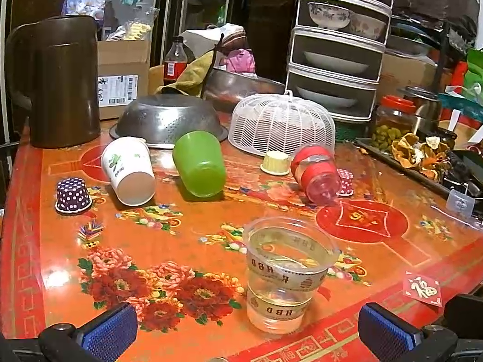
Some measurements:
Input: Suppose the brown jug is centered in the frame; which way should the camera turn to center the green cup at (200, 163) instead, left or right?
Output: right
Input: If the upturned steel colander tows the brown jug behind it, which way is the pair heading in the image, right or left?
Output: right
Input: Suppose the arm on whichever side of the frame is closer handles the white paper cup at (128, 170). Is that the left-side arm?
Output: yes
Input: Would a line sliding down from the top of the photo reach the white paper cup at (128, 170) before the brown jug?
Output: no
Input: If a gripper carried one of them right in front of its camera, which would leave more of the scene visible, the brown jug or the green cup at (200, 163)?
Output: the green cup
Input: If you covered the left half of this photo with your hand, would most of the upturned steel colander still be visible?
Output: no
